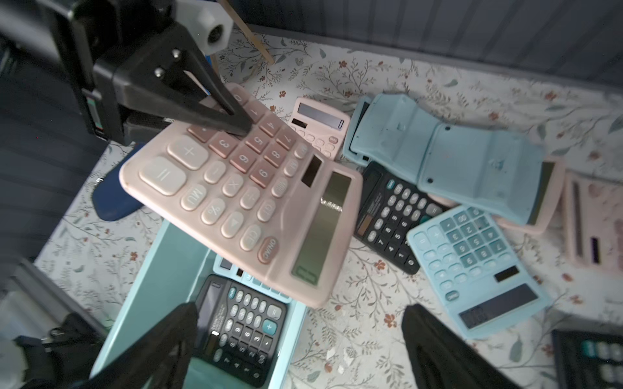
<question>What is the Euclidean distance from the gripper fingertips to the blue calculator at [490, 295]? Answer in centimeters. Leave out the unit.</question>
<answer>33.9</answer>
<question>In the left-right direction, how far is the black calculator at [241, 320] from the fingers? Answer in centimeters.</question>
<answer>left 10.0</answer>
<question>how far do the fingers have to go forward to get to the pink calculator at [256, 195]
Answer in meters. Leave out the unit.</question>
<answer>0.077</answer>
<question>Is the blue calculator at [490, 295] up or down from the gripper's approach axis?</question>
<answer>down</answer>
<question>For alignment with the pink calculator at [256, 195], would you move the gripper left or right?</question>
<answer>left</answer>
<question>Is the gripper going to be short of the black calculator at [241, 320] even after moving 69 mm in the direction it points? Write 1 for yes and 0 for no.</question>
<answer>1</answer>
